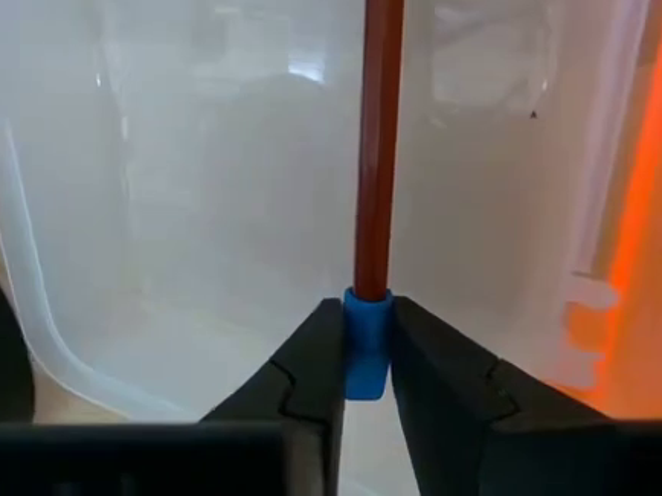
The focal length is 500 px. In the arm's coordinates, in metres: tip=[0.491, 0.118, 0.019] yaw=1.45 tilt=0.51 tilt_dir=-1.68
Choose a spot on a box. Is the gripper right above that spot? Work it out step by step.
Box: pixel (176, 145)
Where the gripper would land: (380, 293)
Offset right in the image ≈ -0.056 m
Offset up in the image ≈ 0.031 m
Image right, in the arm's axes = (cos(yaw), sin(yaw)) = (cos(1.45), sin(1.45)) = (0.121, 0.993)
Image up, in the arm's axes = (-sin(yaw), cos(yaw)) = (-0.993, 0.121)
Move = offset right × image right + offset up × image up = -0.056 × (0.121, 0.993) + 0.031 × (-0.993, 0.121) = (-0.038, -0.052) m
Goal = tip + move = (0.491, 0.118) + (-0.038, -0.052) = (0.453, 0.066) m
Distance to move = √((-0.038)² + (-0.052)²) = 0.064 m
Lined up (within 0.02 m)? 0.064 ≥ 0.02, so no
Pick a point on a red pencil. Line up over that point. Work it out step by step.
Red pencil: pixel (380, 115)
Where the gripper would land: (380, 293)
Offset right in the image ≈ 0.006 m
Offset up in the image ≈ 0.044 m
Image right, in the arm's axes = (cos(yaw), sin(yaw)) = (cos(1.45), sin(1.45)) = (0.121, 0.993)
Image up, in the arm's axes = (-sin(yaw), cos(yaw)) = (-0.993, 0.121)
Move = offset right × image right + offset up × image up = 0.006 × (0.121, 0.993) + 0.044 × (-0.993, 0.121) = (-0.043, 0.011) m
Goal = tip + move = (0.491, 0.118) + (-0.043, 0.011) = (0.448, 0.129) m
Distance to move = √((-0.043)² + 0.011²) = 0.044 m
Lined up before moving (within 0.02 m)? 0.044 ≥ 0.02, so no
